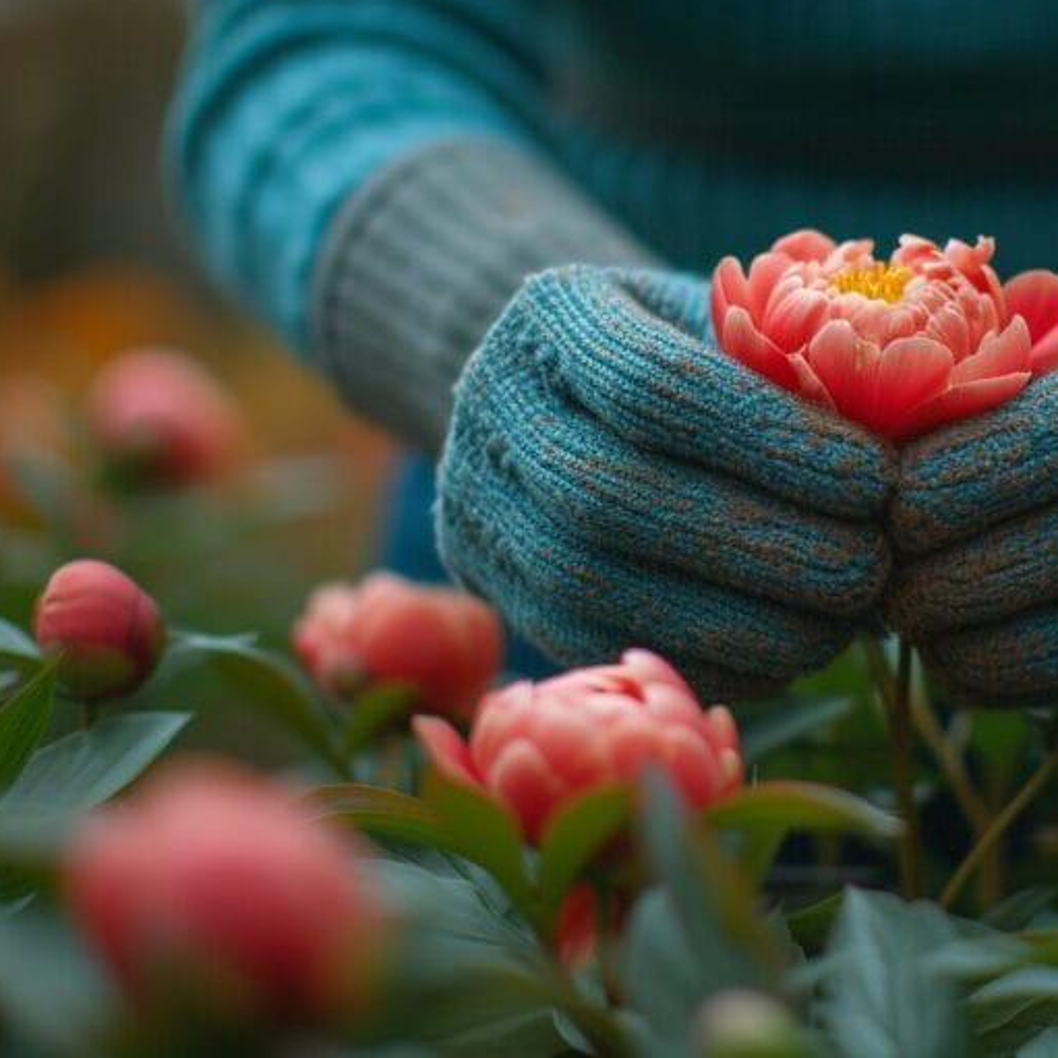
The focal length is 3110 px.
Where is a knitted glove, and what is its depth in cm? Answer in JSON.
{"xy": [655, 487], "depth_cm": 63.2}
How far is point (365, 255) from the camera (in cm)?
83.9
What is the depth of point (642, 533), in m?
0.633
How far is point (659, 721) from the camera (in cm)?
55.2
